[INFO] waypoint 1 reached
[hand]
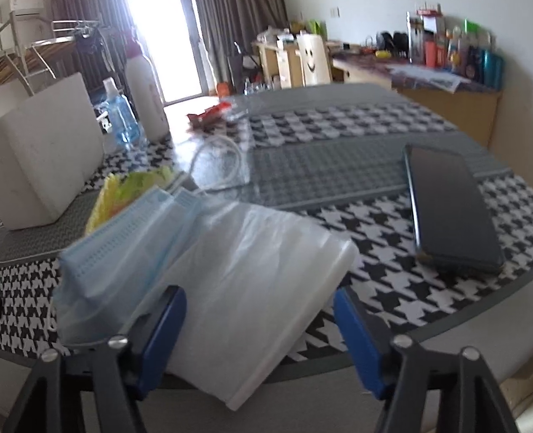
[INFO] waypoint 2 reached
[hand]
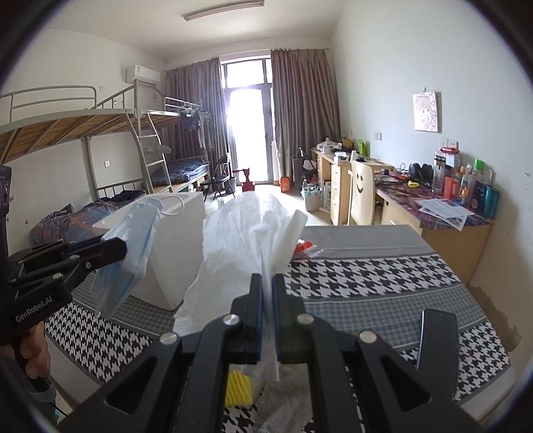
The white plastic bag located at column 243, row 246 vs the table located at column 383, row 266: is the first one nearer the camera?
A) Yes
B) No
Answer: A
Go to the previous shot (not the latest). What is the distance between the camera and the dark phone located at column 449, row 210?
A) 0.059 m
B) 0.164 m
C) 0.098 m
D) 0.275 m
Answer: B
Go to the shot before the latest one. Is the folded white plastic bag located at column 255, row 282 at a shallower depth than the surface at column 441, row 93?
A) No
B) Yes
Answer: B
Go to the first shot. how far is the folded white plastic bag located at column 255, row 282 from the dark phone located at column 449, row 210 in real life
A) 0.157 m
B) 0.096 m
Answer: A
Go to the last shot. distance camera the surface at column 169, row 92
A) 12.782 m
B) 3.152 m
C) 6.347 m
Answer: B
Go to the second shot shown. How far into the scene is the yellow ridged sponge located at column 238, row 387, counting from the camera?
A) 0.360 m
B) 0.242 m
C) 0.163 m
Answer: C
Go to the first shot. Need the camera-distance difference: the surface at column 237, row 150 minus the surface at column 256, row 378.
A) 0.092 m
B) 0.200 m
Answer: B
